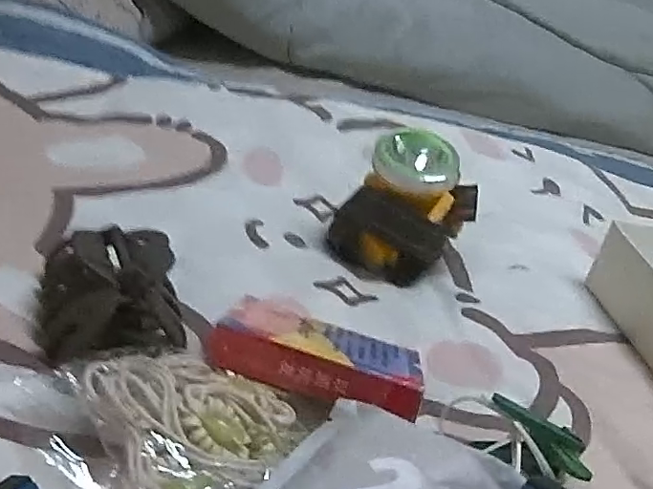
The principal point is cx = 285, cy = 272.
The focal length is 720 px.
Q: Determine the vector, in cm, from the camera's origin to the orange headlamp, with components along x forward, y right, z down.
A: (40.4, 7.2, -6.3)
